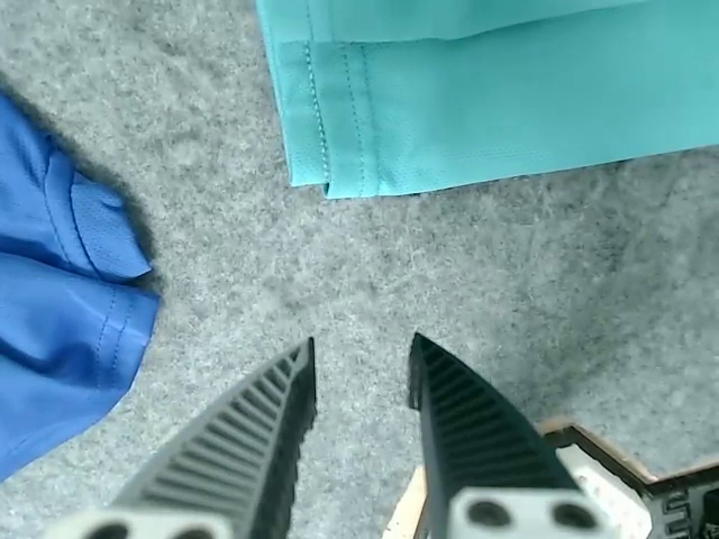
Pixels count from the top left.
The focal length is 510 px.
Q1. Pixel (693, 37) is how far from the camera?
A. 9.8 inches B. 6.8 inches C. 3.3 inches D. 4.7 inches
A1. B. 6.8 inches

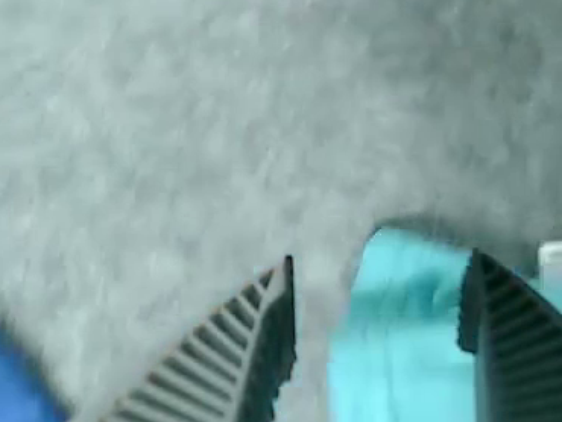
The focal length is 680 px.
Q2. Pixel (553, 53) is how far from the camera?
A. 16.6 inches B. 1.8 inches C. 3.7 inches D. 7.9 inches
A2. D. 7.9 inches

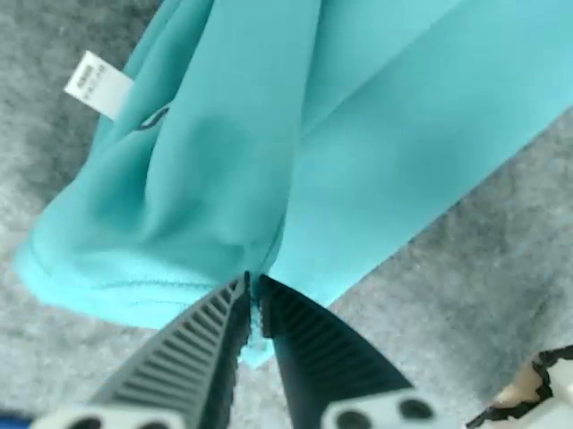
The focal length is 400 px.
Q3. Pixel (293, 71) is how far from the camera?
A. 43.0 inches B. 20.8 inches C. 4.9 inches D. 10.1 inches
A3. C. 4.9 inches

